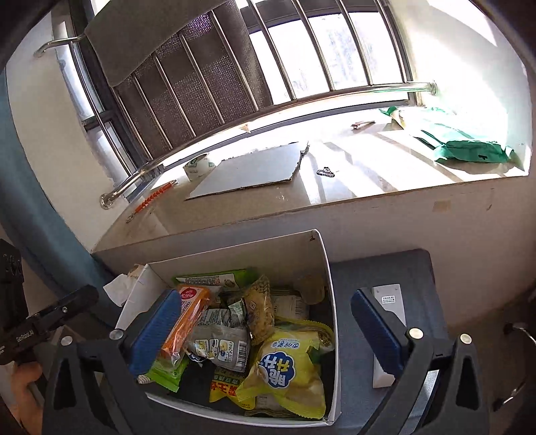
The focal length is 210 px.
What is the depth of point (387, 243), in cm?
28.9
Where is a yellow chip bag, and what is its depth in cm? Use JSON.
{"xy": [287, 368], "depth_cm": 15.5}
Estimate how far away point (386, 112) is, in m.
0.45
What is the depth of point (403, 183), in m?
0.24
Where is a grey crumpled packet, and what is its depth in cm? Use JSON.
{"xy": [218, 341], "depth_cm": 20.8}
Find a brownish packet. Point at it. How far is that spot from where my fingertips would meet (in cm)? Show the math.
Where the fingertips would meet: at (265, 288), depth ≈ 12.9 cm
Brownish packet: at (259, 311), depth ≈ 23.8 cm
Forward = object depth - fingertip depth = 23.8 - 12.9 = 10.9 cm
Right of the fingertips ≈ -0.6 cm
Down from the fingertips ≈ 6.1 cm
Distance = sqrt(forward^2 + right^2 + down^2) = sqrt(10.9^2 + (-0.6)^2 + 6.1^2) = 12.5 cm
